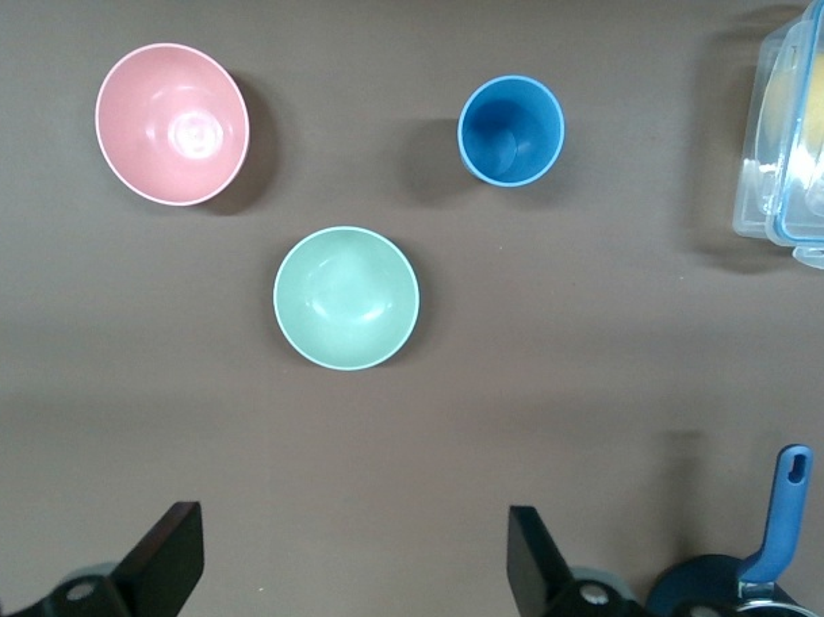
Measured along the approach axis, the fingertips are short of the blue cup at pixel (509, 125) by 34.3 cm.
The sideways correction needed to align the end effector with the green bowl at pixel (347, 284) is 3.3 cm to the left.
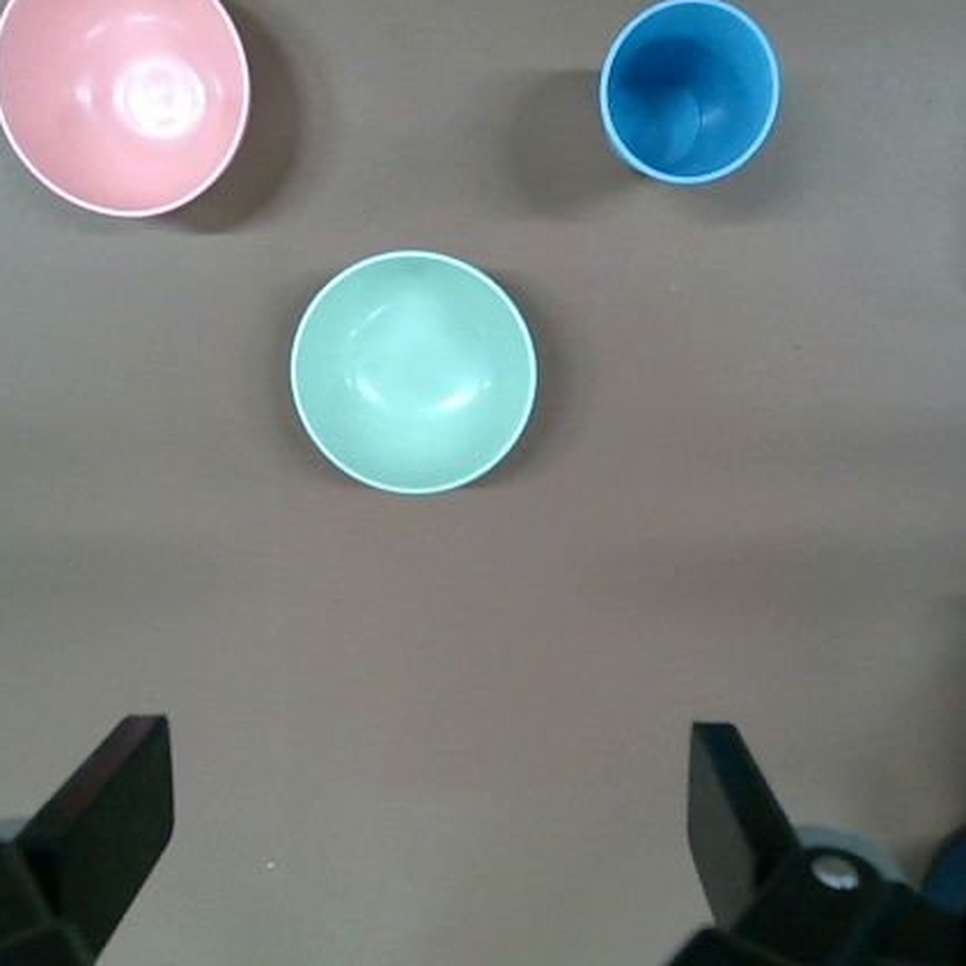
Measured along the approach axis, the fingertips are short of the blue cup at pixel (691, 81) by 34.4 cm.
The sideways correction needed to align the end effector with the blue cup at pixel (691, 81) is 12.0 cm to the right.
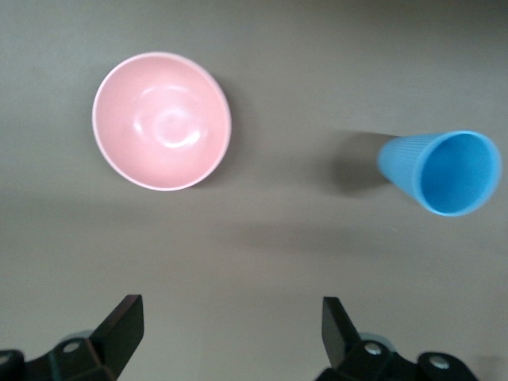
Measured along the approach axis, the fingertips are short of the pink bowl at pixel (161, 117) by 20.2 cm.
The sideways correction needed to align the end effector with the pink bowl is 9.5 cm to the left.
